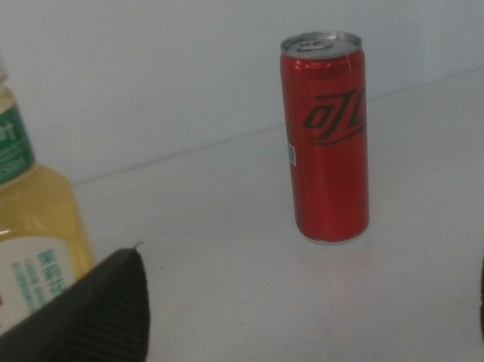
Input: To reach the bottle at pixel (7, 252) from the image centre, should the gripper move towards or away from the image's right edge?
Output: away from
Input: If you stood beside the camera facing the same way as the lens, which side is the bottle at pixel (7, 252) on, left or right?
Output: left
